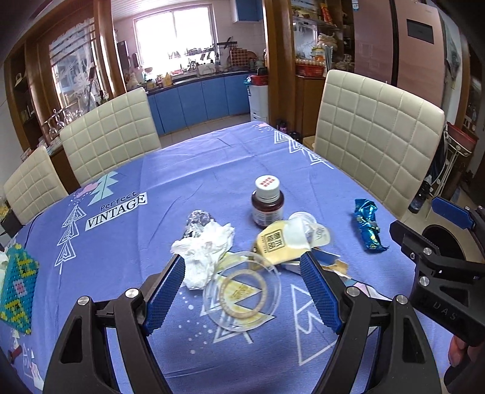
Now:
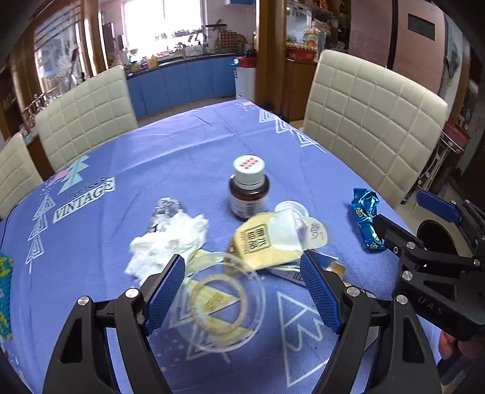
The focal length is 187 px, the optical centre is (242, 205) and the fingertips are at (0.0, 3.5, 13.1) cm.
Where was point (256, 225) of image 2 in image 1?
[273, 230]
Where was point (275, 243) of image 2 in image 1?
[289, 243]
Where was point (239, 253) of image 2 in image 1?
[261, 252]
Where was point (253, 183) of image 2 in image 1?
[271, 197]
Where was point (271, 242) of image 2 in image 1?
[285, 243]
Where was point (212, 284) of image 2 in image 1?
[238, 278]
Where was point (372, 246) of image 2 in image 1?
[372, 247]
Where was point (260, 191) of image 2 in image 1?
[277, 203]
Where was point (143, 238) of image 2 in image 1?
[181, 242]
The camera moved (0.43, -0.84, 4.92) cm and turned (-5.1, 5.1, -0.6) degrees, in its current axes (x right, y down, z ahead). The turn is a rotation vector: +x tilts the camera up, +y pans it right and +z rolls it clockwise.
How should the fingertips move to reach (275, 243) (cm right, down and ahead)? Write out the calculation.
Same point in image 1: (289, 243)
Lens distortion: small
Corrected for the turn = (289, 243) rotated by (5.1, -5.1, 0.6) degrees = (271, 226)
Shift in y = 226 - 243 = -17 px
Pixels from centre = 226 - 205 = 21 px
Depth = (focal length · move down - pixels from centre · move ahead) / shift = (187 · (-0.84) - 21 · 4.92) / (-17) = (-157.08 - 103.32) / (-17) = -260.4 / (-17) = 15.3 cm
Right of the camera = (x - centre x) · depth / focal length = (275 - 242) · 15.3 / 187 = 2.7 cm
Down from the camera = (y - centre y) · depth / focal length = (243 - 205) · 15.3 / 187 = 3.1 cm
From the fingertips = (right, down, depth) - fingertips = (2.7, 3.1, 15.3) - (0.0, 3.5, 13.1) = (2.7, -0.4, 2.2) cm
Would closing now pinch that exact spot? no
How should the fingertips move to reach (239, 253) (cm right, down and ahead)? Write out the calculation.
Same point in image 1: (261, 252)
Lens distortion: small
Corrected for the turn = (261, 252) rotated by (5.1, -5.1, 0.6) degrees = (244, 235)
Shift in y = 235 - 253 = -18 px
Pixels from centre = 235 - 205 = 30 px
Depth = (focal length · move down - pixels from centre · move ahead) / shift = (187 · (-0.84) - 30 · 4.92) / (-18) = (-157.08 - 147.6) / (-18) = -304.68 / (-18) = 16.9 cm
Right of the camera = (x - centre x) · depth / focal length = (239 - 242) · 16.9 / 187 = -0.3 cm
Down from the camera = (y - centre y) · depth / focal length = (253 - 205) · 16.9 / 187 = 4.3 cm
From the fingertips = (right, down, depth) - fingertips = (-0.3, 4.3, 16.9) - (0.0, 3.5, 13.1) = (-0.3, 0.8, 3.8) cm
Would closing now pinch that exact spot? no
